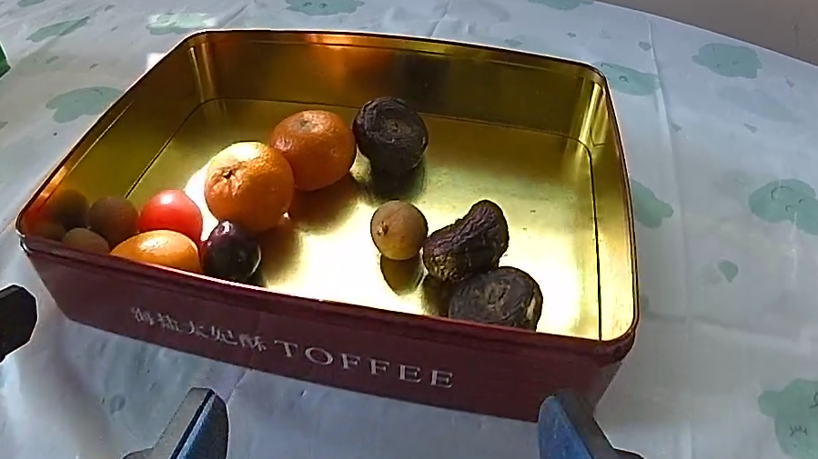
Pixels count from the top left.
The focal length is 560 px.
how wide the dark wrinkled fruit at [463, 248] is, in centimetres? 2.2 cm
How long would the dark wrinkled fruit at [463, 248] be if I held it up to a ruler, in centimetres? 3.6 cm
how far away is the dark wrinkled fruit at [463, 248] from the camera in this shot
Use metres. 0.209 m
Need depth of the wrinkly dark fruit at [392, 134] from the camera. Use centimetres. 26.6 cm
